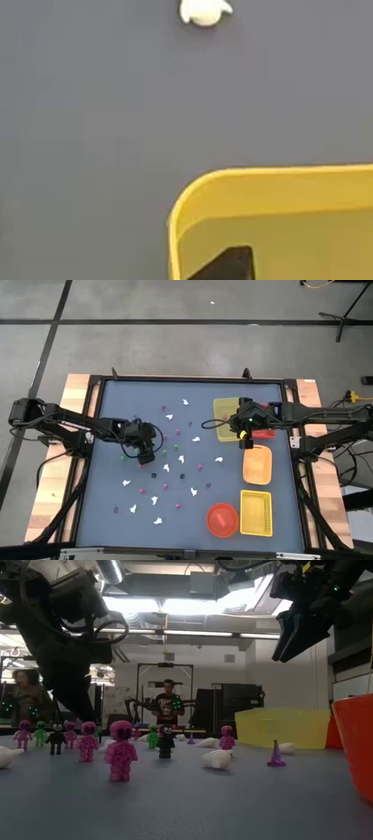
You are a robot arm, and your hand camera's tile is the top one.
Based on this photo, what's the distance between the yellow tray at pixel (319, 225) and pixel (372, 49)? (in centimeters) 8.8
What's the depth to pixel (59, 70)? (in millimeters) 263
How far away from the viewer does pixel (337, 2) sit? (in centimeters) 29.0
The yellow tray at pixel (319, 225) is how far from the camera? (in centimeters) 26.1
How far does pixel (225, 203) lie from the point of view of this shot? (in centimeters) 23.1
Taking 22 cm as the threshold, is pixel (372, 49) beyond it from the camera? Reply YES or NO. YES.
